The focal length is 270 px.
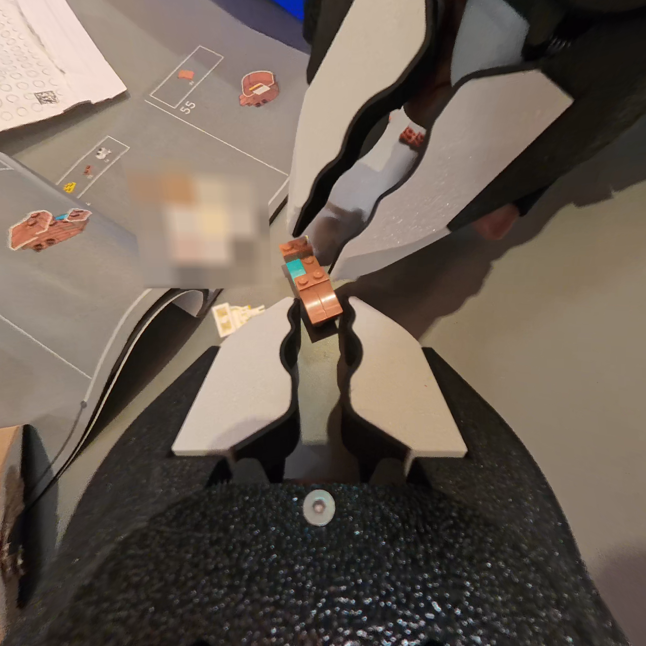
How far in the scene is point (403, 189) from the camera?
9.5 cm

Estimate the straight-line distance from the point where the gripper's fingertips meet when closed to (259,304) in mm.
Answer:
37

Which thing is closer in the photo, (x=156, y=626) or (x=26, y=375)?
(x=156, y=626)

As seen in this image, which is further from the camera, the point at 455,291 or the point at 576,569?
the point at 455,291

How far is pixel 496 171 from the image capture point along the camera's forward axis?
0.082 m

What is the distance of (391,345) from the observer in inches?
3.72

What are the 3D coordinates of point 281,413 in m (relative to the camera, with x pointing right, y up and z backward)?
(-0.011, -0.023, -0.070)

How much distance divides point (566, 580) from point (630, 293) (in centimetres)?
18.4

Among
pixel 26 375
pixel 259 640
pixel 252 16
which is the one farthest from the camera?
pixel 252 16

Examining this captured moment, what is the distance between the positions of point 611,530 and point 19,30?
0.471m

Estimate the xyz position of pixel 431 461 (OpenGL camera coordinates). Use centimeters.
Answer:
(2.4, -3.1, -6.0)

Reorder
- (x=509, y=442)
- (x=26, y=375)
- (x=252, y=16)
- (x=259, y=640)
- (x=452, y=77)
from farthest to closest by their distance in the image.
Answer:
(x=252, y=16), (x=26, y=375), (x=452, y=77), (x=509, y=442), (x=259, y=640)

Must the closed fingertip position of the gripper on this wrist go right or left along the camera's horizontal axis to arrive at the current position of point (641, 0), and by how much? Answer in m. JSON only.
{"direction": "right", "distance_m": 0.068}

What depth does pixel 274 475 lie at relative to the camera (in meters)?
0.130

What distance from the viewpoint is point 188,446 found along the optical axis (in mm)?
63

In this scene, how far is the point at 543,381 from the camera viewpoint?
5.61 inches

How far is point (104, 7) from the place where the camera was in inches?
8.14

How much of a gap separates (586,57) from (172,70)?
0.239 metres

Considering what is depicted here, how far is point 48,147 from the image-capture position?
17.3 centimetres

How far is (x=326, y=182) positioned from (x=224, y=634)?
0.420ft

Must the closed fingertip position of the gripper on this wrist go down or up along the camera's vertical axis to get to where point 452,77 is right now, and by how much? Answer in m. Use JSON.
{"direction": "up", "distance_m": 0.082}

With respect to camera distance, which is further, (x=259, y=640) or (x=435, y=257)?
(x=435, y=257)

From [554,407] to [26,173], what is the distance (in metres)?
0.291

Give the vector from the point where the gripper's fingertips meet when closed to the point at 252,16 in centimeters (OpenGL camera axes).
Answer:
(-5.3, 22.1, -6.2)

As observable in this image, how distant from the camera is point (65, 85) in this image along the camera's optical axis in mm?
183

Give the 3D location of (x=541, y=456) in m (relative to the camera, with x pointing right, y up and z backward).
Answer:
(0.108, -0.066, -0.134)

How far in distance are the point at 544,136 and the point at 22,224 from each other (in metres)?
0.197
